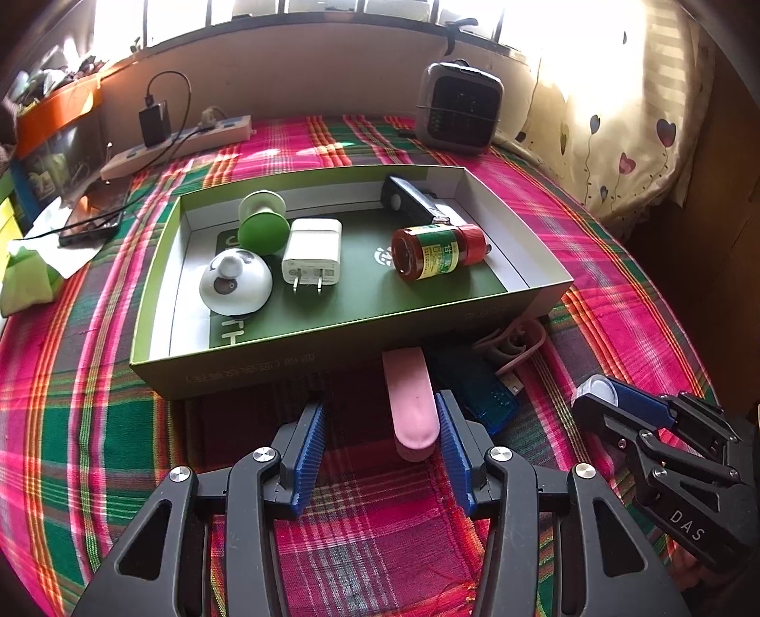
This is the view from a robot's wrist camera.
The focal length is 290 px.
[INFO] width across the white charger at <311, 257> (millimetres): 32
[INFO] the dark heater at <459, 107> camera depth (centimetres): 30.1
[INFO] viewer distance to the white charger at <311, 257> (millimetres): 154
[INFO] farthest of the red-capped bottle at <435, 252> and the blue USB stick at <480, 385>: red-capped bottle
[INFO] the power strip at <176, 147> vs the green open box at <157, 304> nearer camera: green open box
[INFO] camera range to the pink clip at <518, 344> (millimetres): 150
